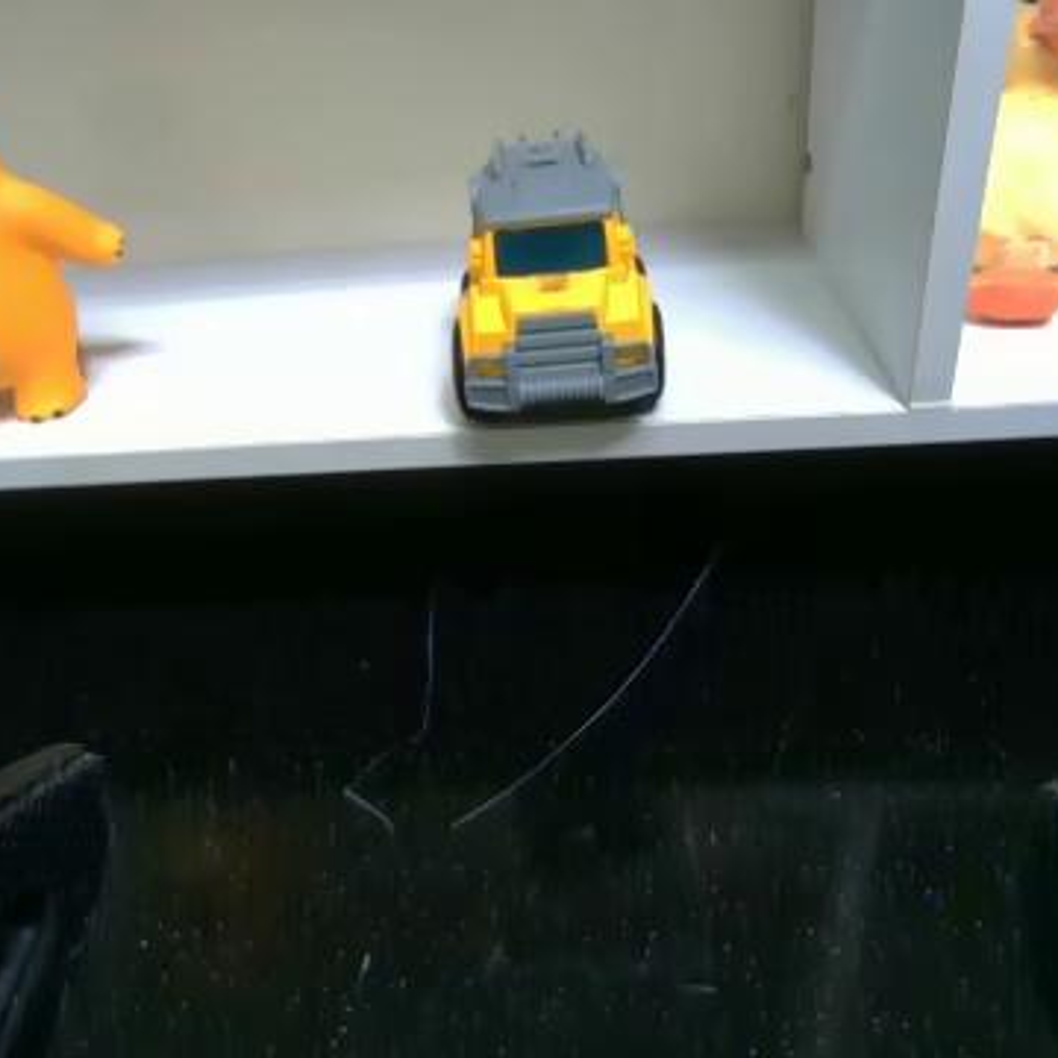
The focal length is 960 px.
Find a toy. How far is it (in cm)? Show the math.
Location: (556, 342)
Opposite edges: (549, 142), (561, 412)
Apparent size = √((561 - 549)² + (412 - 142)²) = 270 px
True size ≈ 8.2 cm
Depth = focal length × true size / apparent size = 960 × 8.2 / 270 = 29.2 cm
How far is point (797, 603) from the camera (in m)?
0.360
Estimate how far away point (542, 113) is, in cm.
42.2
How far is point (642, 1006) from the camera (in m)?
0.234
